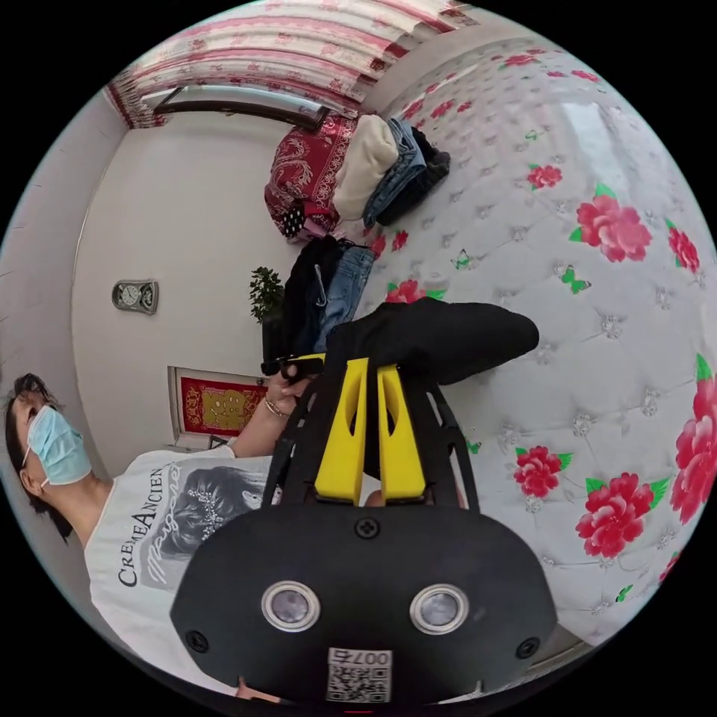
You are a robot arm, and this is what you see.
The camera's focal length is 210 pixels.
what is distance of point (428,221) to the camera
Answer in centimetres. 46.5 centimetres
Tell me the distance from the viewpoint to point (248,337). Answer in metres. 1.767 metres
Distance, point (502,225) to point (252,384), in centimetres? 228.4 centimetres
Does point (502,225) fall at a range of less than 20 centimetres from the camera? no
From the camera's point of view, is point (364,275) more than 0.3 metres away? yes
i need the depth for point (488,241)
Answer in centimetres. 31.4 centimetres
